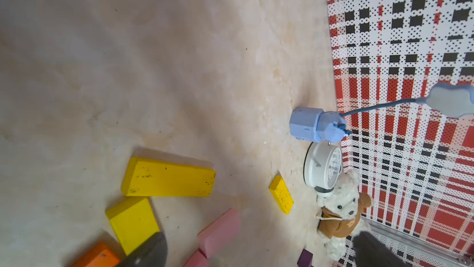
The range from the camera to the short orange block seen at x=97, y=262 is 15.4 centimetres.
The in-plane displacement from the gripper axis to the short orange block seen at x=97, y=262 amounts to 12.9 centimetres to the left and 6.7 centimetres down.
